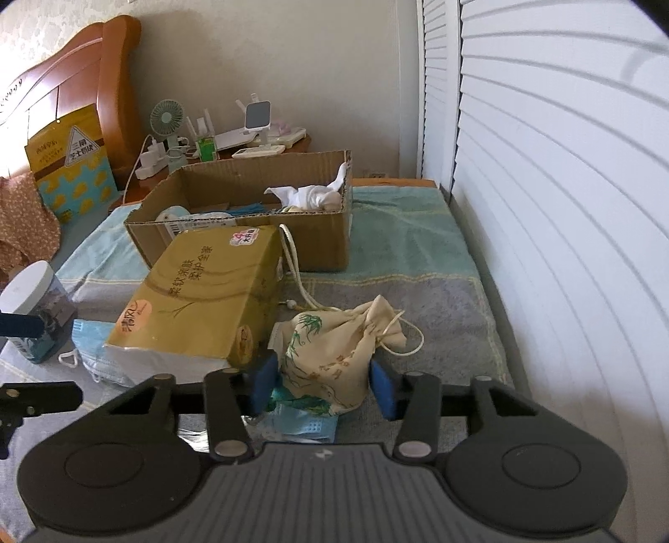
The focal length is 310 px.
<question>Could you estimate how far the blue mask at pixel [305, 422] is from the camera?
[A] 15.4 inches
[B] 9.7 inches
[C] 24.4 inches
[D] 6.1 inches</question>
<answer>D</answer>
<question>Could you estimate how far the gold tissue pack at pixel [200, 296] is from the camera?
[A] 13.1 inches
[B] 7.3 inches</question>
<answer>B</answer>
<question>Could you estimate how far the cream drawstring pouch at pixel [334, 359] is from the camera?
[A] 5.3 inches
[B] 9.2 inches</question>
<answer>A</answer>
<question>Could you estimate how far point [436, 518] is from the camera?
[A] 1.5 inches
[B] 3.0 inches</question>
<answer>A</answer>
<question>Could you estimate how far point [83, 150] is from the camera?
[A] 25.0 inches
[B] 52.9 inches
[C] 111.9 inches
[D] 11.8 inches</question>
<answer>A</answer>
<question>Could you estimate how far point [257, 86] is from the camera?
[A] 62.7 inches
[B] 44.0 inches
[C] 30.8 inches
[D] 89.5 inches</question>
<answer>C</answer>
